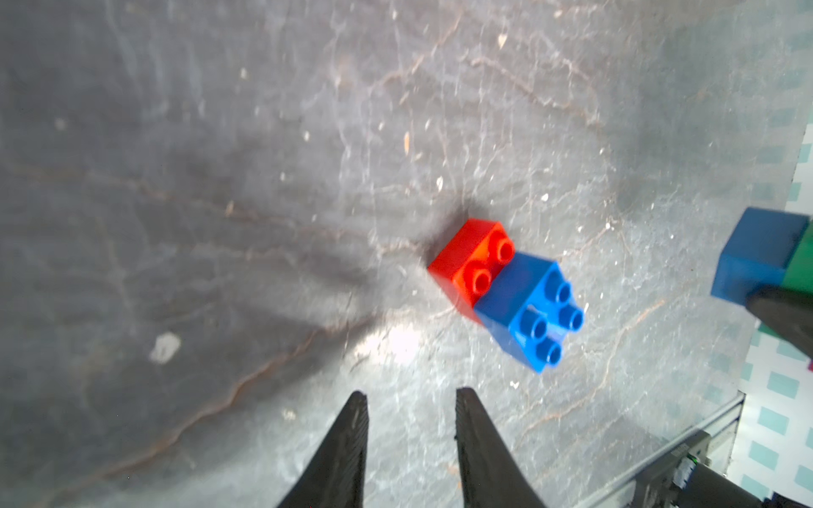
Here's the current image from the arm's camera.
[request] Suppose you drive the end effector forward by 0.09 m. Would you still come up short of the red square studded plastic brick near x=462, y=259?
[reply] no
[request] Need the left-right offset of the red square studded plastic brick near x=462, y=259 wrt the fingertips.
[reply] right by 0.022 m
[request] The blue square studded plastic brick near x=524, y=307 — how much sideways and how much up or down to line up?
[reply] right by 0.042 m, then up by 0.022 m
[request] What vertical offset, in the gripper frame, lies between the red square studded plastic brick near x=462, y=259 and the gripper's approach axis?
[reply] up by 0.032 m
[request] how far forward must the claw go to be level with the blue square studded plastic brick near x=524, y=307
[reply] 0.022 m
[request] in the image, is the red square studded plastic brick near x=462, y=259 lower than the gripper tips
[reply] no
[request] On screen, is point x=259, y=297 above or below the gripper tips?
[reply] above
